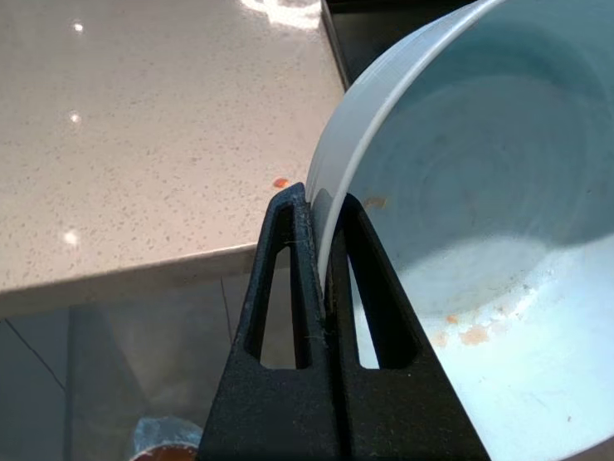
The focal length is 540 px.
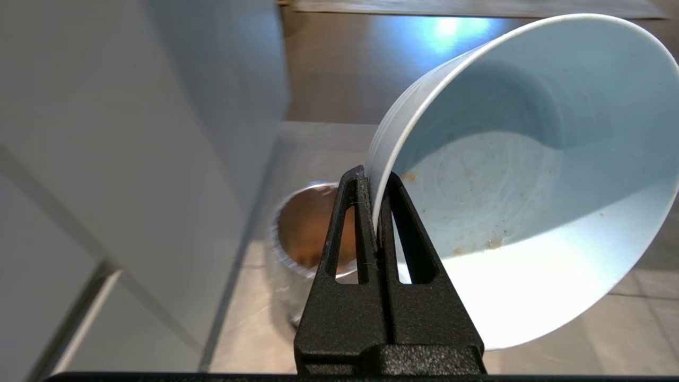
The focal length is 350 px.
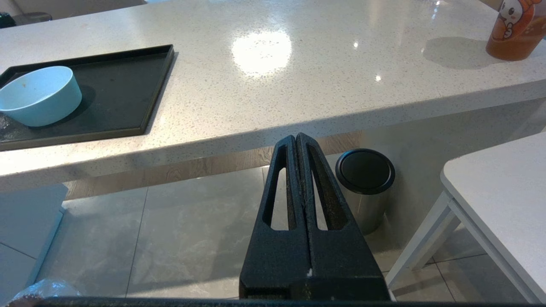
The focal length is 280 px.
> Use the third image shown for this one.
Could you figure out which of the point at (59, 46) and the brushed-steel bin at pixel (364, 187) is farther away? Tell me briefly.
The more distant is the brushed-steel bin at pixel (364, 187).
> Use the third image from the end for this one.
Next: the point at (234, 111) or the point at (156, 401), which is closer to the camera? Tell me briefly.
Closer: the point at (234, 111)
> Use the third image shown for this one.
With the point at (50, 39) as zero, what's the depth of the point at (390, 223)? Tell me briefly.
The point at (390, 223) is farther by 43.2 centimetres.
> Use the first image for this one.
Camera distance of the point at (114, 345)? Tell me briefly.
Estimated at 123.9 centimetres.
